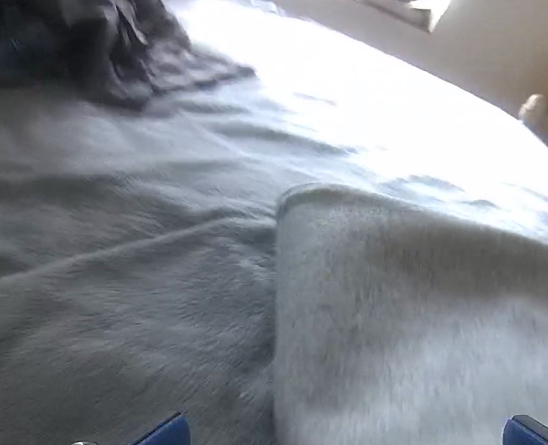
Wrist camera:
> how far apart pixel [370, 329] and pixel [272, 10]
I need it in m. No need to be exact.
Roughly 1.37 m in a straight line.
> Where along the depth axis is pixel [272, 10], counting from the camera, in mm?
Maybe 1403 mm.
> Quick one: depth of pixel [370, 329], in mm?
It's roughly 223 mm from the lens.
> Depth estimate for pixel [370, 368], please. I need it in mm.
Pixel [370, 368] sits about 206 mm away.
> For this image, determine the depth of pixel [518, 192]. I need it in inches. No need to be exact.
28 in.
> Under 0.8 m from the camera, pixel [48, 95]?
yes
